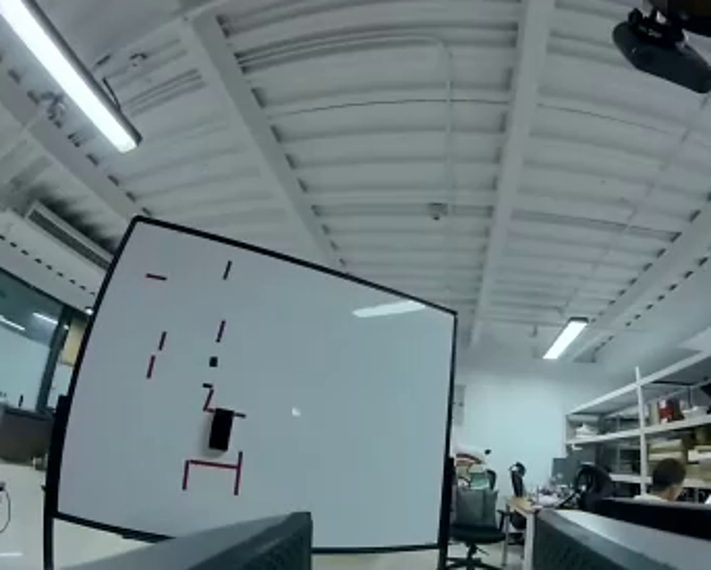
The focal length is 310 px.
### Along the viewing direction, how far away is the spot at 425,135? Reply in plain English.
Looking through the camera, the spot at 425,135 is about 1.92 m away.

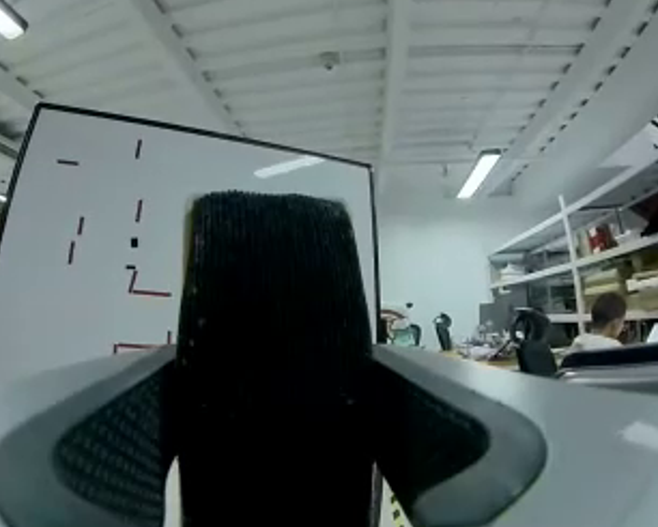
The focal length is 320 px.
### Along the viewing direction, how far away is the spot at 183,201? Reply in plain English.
Looking through the camera, the spot at 183,201 is about 0.88 m away.

